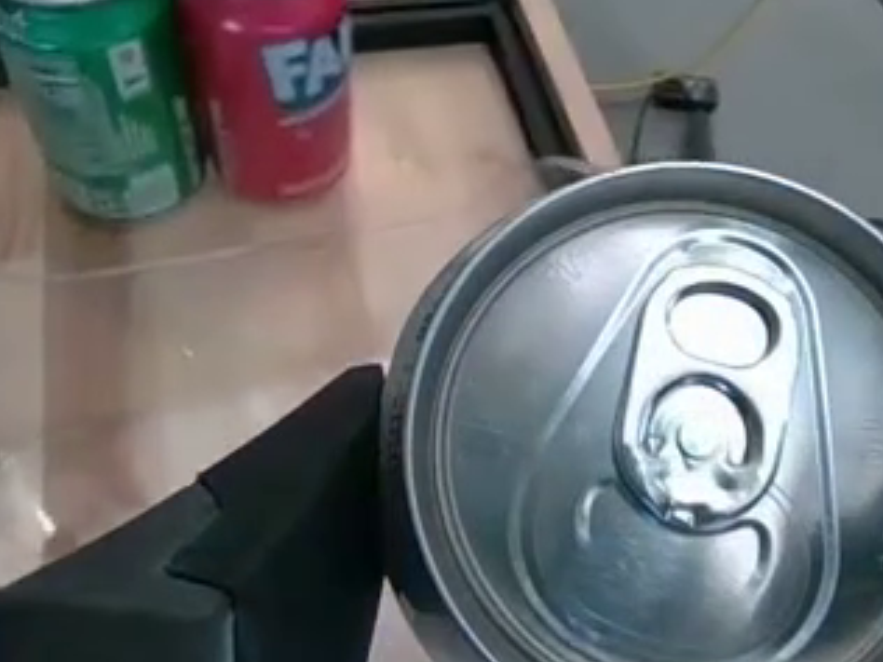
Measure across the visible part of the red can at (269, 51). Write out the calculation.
True size ≈ 6.0 cm
Opposite edges: (188, 51), (350, 51)
Size in pixels = 350 − 188 = 162 px
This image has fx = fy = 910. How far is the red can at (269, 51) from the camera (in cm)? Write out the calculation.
Distance from the camera = focal length × true size / size in pixels = 910 × 6.0 / 162 = 33.7 cm
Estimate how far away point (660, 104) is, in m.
1.859
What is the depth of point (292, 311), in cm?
39.0
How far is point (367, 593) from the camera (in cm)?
8.9
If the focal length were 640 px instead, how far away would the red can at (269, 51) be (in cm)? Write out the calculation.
Distance from the camera = focal length × true size / size in pixels = 640 × 6.0 / 162 = 23.7 cm
